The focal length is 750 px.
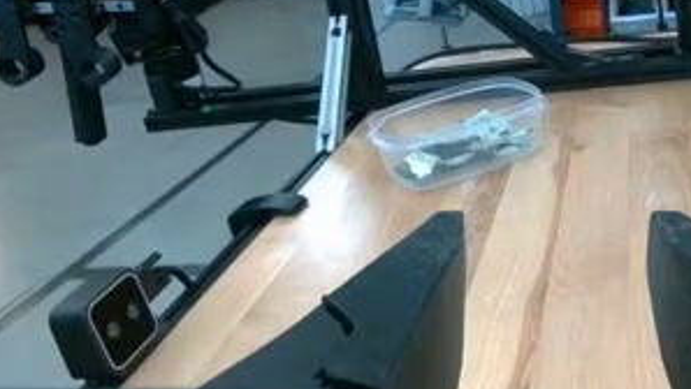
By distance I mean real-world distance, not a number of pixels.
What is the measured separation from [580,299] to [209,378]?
0.681ft

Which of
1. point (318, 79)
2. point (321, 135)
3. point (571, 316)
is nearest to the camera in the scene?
point (571, 316)

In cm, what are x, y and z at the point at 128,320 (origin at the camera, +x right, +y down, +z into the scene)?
(-11.9, 6.9, 46.1)

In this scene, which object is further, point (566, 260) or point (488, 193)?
point (488, 193)

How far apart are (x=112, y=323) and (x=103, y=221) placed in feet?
8.415

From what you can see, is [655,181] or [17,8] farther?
[17,8]

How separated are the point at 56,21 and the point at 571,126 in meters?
0.488

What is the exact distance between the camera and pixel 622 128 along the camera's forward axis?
60.8cm

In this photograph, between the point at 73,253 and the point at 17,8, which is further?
the point at 73,253

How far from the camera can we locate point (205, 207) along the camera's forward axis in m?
2.839

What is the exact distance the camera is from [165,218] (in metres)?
2.817

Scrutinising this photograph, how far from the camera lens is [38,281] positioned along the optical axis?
258.3cm

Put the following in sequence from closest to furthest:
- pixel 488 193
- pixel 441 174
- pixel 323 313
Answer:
pixel 323 313, pixel 488 193, pixel 441 174

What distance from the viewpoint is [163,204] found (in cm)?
291.2

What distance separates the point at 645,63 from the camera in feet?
2.256

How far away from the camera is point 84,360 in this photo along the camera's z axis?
0.448 metres

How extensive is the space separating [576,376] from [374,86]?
49.4cm

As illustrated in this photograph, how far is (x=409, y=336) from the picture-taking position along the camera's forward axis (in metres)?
0.069

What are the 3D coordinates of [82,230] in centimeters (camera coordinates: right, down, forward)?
(-91.1, 11.4, 289.0)

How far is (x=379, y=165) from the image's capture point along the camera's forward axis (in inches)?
26.13

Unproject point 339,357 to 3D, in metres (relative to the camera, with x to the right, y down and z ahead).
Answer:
(0.000, 0.014, 0.066)

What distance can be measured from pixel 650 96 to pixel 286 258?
367mm

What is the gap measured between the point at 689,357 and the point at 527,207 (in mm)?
449
